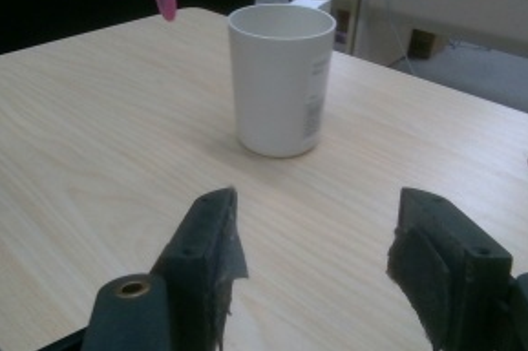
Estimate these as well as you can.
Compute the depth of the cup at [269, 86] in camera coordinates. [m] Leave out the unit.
0.271
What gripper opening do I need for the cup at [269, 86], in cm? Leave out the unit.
6.8
